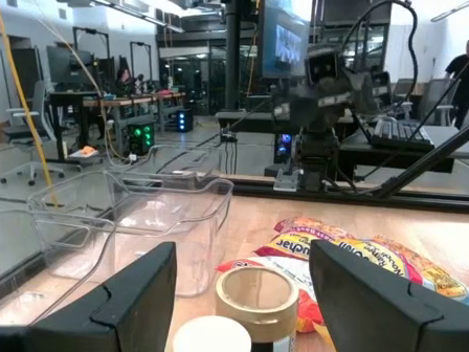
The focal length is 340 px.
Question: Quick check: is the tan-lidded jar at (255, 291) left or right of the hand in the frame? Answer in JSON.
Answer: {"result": "right"}

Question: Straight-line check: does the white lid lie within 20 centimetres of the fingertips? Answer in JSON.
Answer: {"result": true}

